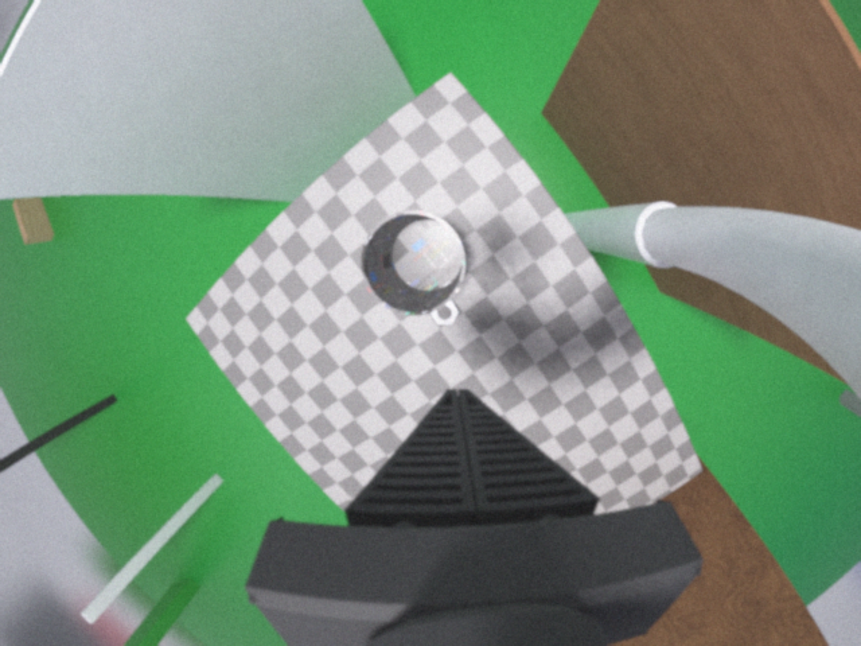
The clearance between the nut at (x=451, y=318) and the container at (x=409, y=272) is 0.9 cm.
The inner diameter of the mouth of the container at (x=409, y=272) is 10.4 cm.
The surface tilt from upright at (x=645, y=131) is 0°.
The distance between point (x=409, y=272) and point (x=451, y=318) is 8.4 cm.
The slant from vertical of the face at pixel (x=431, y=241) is 90°.
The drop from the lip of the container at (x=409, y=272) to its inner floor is 11.8 cm.
